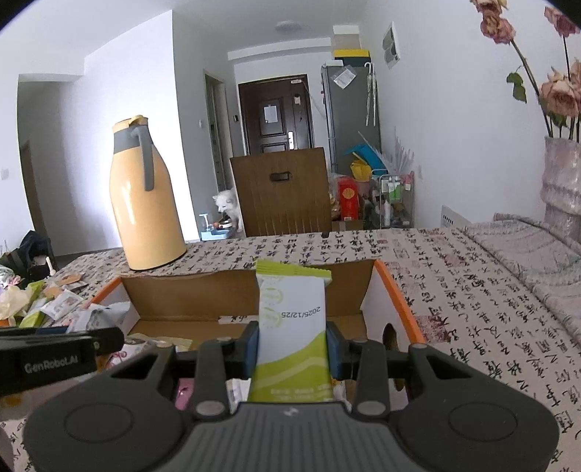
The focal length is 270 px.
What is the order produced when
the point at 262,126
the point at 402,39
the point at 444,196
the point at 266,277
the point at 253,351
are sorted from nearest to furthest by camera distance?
the point at 253,351
the point at 266,277
the point at 444,196
the point at 402,39
the point at 262,126

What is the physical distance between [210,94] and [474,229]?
12.288 ft

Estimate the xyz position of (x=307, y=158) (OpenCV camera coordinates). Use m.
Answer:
(0.070, -0.330, 1.129)

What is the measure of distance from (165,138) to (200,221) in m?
0.978

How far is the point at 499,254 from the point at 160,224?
0.636 metres

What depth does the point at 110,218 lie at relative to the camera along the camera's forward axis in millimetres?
2839

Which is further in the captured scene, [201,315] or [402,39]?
[402,39]

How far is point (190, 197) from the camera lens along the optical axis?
2688 millimetres

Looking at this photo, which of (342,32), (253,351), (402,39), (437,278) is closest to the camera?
(253,351)

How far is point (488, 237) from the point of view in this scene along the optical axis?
0.447 m

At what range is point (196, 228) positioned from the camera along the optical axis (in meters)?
2.793

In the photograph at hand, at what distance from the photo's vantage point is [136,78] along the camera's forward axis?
224.9cm

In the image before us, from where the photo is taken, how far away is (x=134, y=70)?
2.217 meters

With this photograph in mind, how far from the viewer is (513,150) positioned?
26.02 inches

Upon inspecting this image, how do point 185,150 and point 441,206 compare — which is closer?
point 441,206

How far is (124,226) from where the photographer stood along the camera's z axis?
48.2 cm

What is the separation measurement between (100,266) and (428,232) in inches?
29.79

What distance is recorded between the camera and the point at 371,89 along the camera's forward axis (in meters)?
2.552

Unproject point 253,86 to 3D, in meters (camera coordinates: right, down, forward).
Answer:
(-0.637, -2.621, 4.244)

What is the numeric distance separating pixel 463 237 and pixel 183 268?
56.6 cm

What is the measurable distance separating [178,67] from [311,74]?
248.7 cm

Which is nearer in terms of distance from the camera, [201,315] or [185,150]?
[201,315]

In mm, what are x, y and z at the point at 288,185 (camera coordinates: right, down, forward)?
(-8, -207, 1120)
